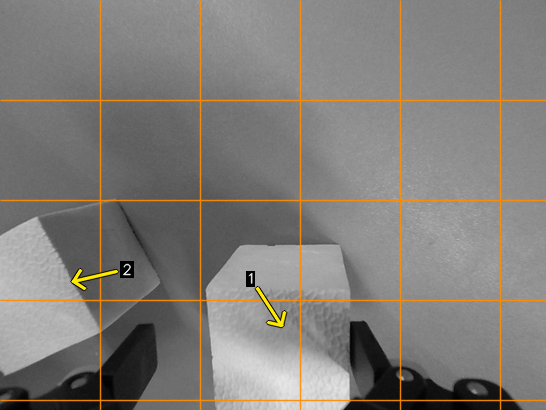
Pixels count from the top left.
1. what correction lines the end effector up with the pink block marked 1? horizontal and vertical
1.3 cm to the right and 1.6 cm up to line up with the pink block marked 1.
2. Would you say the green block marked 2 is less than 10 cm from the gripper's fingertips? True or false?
true
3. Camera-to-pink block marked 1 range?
13.2 cm, roughly.
